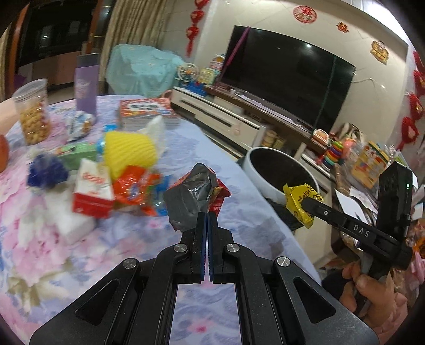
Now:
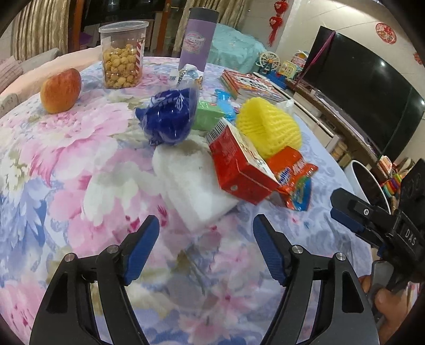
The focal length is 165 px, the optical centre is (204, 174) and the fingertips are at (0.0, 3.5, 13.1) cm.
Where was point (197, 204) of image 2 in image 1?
[61, 225]
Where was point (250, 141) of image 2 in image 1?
[106, 169]
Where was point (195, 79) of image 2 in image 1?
[83, 123]
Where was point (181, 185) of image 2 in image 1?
[54, 214]
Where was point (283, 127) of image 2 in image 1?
[125, 150]
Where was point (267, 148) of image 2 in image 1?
[114, 172]
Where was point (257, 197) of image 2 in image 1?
[102, 213]
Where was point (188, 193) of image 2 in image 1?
[57, 219]
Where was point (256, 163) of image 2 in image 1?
[96, 188]
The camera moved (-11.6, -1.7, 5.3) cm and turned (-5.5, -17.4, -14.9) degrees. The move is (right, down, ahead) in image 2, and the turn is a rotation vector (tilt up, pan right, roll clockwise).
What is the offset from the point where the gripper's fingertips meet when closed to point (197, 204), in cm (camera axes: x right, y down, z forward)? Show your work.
Match in image 1: (61, 225)
Lens distortion: too large to triangulate
Depth by eye ≈ 11.8 cm
Right of the camera = (x - centre x) * depth / focal length = (197 - 204) * 11.8 / 165 = -0.5 cm
Down from the camera = (y - centre y) * depth / focal length = (204 - 174) * 11.8 / 165 = 2.1 cm
Offset = (right, down, depth) - fingertips = (-0.5, 2.1, 11.8) - (0.0, 3.5, 13.1) = (-0.5, -1.4, -1.3) cm
Between the fingers? maybe
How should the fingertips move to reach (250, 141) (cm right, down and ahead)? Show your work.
Match in image 1: (106, 169)
Lens distortion: too large to triangulate
Depth by eye ≈ 17.0 cm
Right of the camera ≈ 4.9 cm
Down from the camera ≈ -3.7 cm
Offset = (right, down, depth) - fingertips = (4.9, -3.7, 17.0) - (0.0, 3.5, 13.1) = (4.9, -7.2, 3.9) cm
Between the fingers? no
